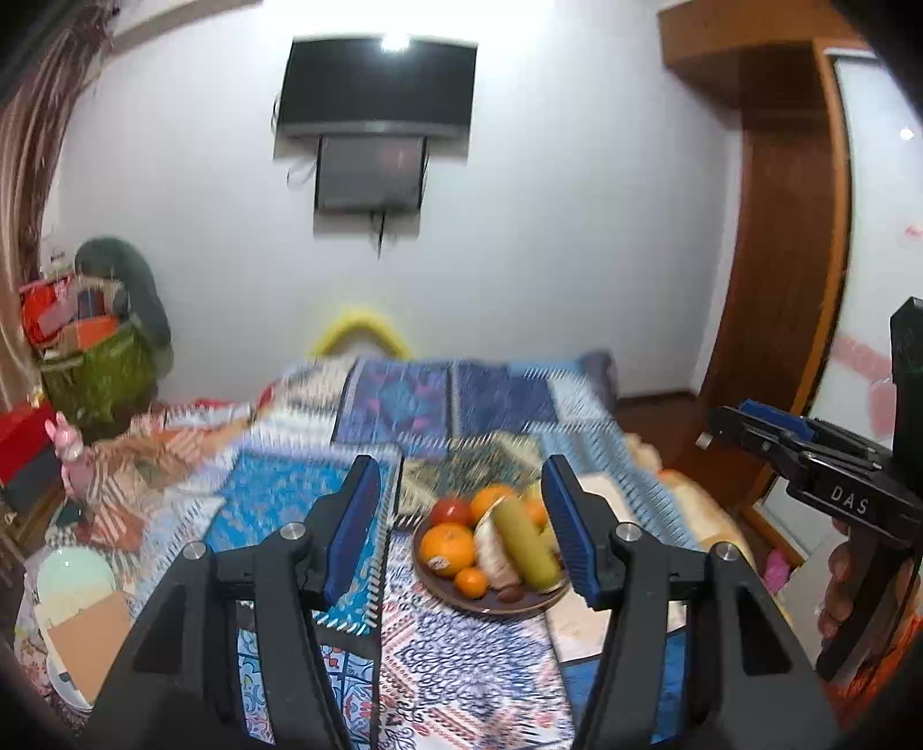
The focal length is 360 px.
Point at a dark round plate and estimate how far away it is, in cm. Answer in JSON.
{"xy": [443, 589], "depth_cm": 30.4}
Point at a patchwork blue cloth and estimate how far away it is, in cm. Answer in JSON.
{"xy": [491, 399], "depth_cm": 67.7}
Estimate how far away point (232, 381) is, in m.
1.30
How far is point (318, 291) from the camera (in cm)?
126.7
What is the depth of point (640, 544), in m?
0.06
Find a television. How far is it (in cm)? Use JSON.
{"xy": [389, 84], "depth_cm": 94.1}
